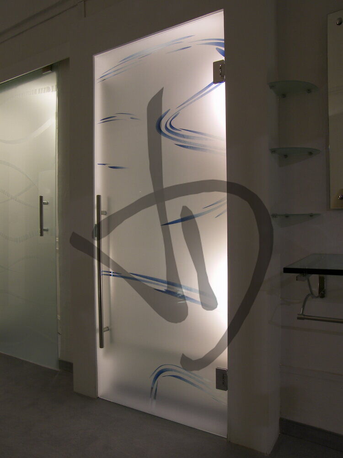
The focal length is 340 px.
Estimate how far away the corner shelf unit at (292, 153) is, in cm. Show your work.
Edges: (271, 153), (320, 151)
Actual span ~ 22.3 cm
Apparent span = sqrt((320 - 271)**2 + (153 - 151)**2) = 49 px
Distance = focal length * actual span / apparent span = 340 * 22.3 / 49 = 154.7 cm
